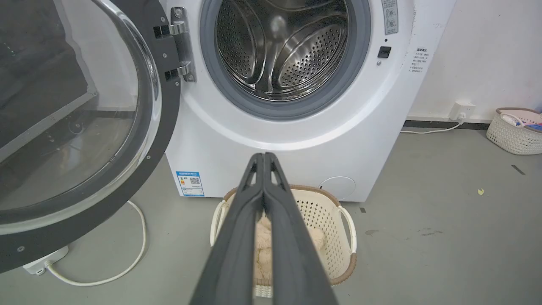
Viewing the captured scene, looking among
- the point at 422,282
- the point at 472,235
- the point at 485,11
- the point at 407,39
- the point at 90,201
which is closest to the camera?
the point at 90,201

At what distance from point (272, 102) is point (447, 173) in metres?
0.828

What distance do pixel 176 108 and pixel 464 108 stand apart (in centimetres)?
133.6

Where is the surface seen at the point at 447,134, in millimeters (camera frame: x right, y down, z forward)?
(946, -68, 1067)

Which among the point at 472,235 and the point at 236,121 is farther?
the point at 472,235

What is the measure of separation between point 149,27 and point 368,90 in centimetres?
44.4

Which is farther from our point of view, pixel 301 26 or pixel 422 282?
pixel 301 26

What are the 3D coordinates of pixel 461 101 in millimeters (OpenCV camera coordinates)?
(997, -240, 1031)

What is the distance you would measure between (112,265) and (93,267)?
0.050 m

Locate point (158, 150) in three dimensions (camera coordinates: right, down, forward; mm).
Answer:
(-223, 5, 413)

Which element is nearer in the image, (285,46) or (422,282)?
(422,282)

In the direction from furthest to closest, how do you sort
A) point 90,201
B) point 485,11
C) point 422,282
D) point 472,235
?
point 485,11, point 472,235, point 422,282, point 90,201

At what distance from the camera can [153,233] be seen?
60.0cm

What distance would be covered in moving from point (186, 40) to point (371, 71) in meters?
0.389

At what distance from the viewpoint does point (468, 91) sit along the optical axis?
0.995 metres

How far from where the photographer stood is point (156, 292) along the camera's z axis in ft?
1.578

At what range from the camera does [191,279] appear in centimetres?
50.3

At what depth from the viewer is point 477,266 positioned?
0.537 m

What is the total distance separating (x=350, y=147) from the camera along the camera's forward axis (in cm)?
53.7

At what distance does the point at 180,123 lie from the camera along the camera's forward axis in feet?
1.659

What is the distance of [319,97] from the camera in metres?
0.483

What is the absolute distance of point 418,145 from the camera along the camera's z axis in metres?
0.992

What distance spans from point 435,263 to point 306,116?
542mm
